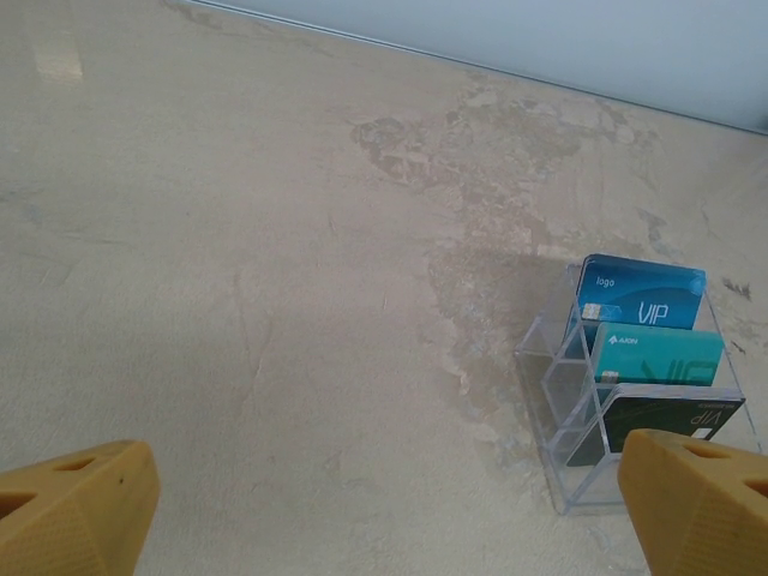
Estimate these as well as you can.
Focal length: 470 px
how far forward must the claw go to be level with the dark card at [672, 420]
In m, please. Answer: 0.120
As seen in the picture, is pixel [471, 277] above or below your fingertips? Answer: above
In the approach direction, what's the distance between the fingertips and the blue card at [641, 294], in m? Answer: 0.168
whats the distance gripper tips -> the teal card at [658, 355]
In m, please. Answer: 0.222
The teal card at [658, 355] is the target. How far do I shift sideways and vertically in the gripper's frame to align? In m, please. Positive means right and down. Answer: [0.152, 0.075]
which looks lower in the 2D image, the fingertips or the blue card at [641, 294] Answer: the fingertips
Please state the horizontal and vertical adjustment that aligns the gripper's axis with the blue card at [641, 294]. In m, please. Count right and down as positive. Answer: [0.148, 0.049]
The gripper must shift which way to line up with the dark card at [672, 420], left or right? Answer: right
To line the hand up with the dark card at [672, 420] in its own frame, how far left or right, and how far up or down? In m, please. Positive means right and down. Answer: [0.153, 0.099]
